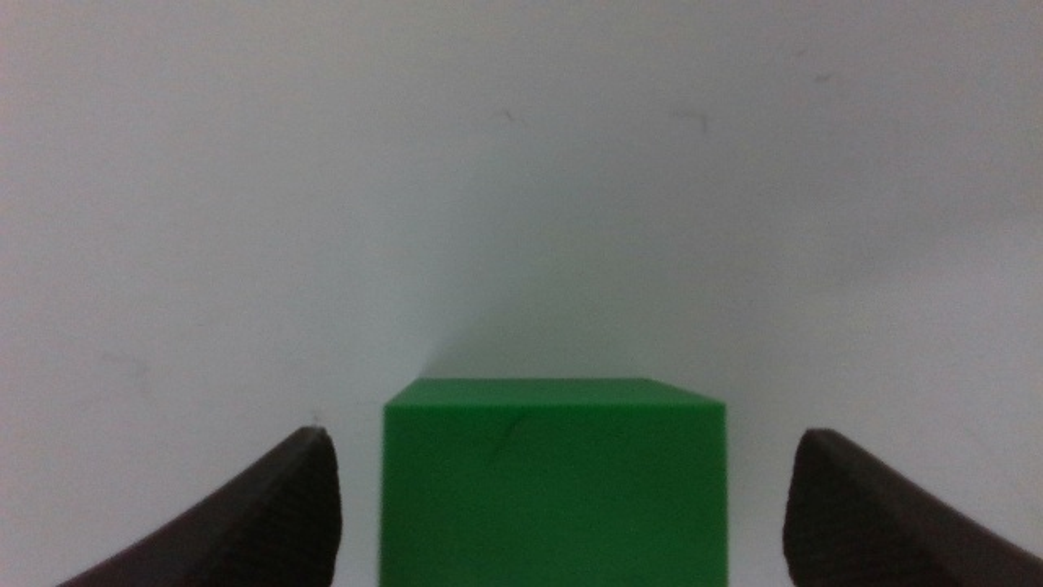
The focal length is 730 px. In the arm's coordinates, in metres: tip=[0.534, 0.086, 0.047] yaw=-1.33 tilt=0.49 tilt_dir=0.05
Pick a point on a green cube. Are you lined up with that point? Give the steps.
Green cube: at (554, 480)
Spot straight below the gripper: (556, 496)
Error right in the image ≈ -0.001 m
Error up in the image ≈ 0.003 m
Image right, in the arm's axes = (cos(yaw), sin(yaw)) = (cos(-1.33), sin(-1.33)) = (0.238, -0.971)
Image up, in the arm's axes = (-sin(yaw), cos(yaw)) = (0.971, 0.238)
Move = error right × image right + error up × image up = -0.001 × (0.238, -0.971) + 0.003 × (0.971, 0.238) = (0.003, 0.002) m
Goal = tip + move = (0.534, 0.086) + (0.003, 0.002) = (0.537, 0.088) m
Distance to move = √(0.003² + 0.002²) = 0.004 m
Lined up (within 0.02 m)? 0.004 < 0.02, so yes
